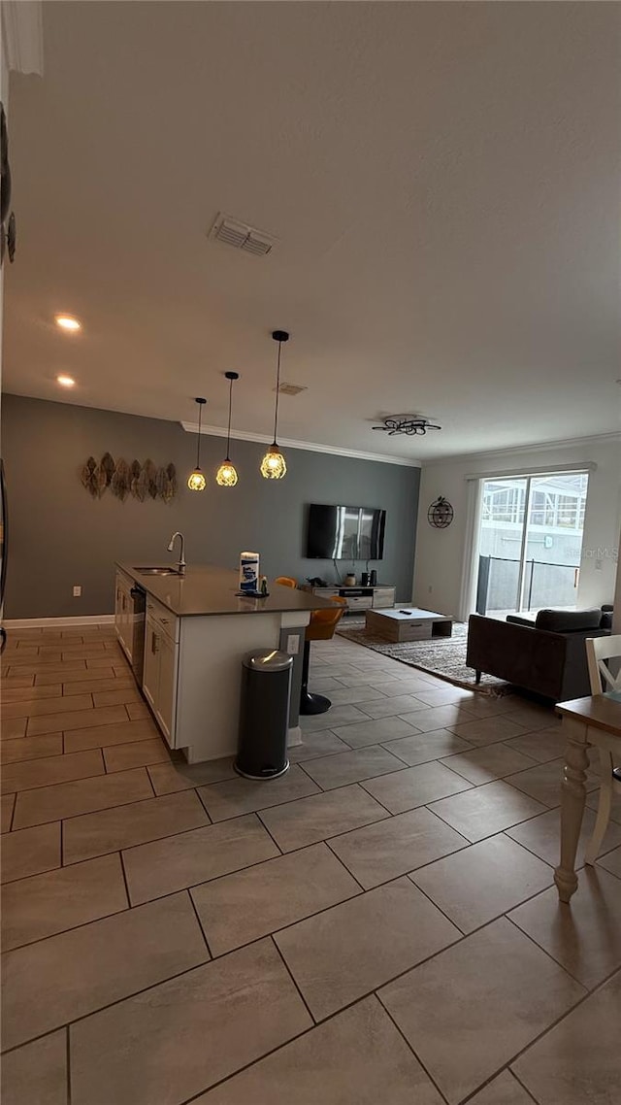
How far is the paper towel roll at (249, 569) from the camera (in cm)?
312.9
